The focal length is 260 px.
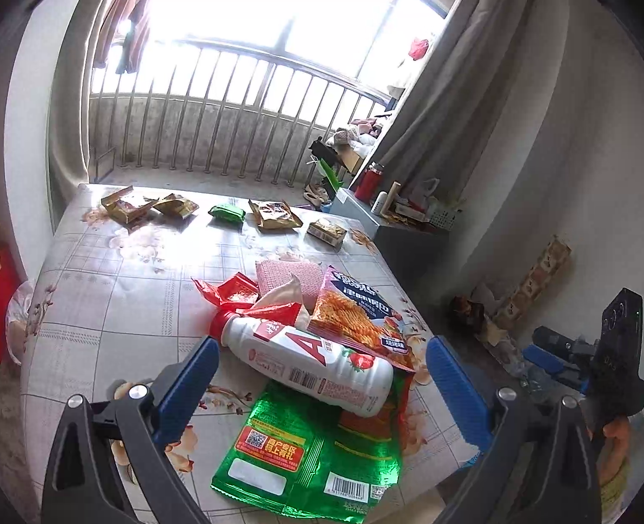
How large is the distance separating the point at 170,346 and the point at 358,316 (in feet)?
0.78

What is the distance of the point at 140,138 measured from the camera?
4.800ft

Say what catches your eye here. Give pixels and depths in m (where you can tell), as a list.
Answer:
- railed window [244, 125]
- curtain [441, 112]: 1.049 m
- patterned box [538, 276]: 1.158 m
- pale basket [443, 213]: 1.221 m

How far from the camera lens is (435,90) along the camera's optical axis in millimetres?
919

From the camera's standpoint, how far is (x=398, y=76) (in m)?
1.61

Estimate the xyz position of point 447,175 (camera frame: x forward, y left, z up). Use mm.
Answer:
(1319, -725, 508)

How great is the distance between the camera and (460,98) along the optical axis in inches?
40.06

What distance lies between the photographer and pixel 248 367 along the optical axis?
26.6 centimetres

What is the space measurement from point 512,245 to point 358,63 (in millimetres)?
1946

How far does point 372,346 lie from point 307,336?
7.7 cm

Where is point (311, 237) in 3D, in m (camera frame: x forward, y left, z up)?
(0.555, 0.022, 0.052)

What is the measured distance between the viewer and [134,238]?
0.35 m

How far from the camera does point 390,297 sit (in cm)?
47.3

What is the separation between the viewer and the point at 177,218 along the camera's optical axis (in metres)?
0.44

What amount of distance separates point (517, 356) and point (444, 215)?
0.97 metres

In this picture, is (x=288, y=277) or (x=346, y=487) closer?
(x=346, y=487)

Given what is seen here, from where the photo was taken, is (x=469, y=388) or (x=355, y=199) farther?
(x=355, y=199)

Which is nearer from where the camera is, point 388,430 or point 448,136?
point 388,430
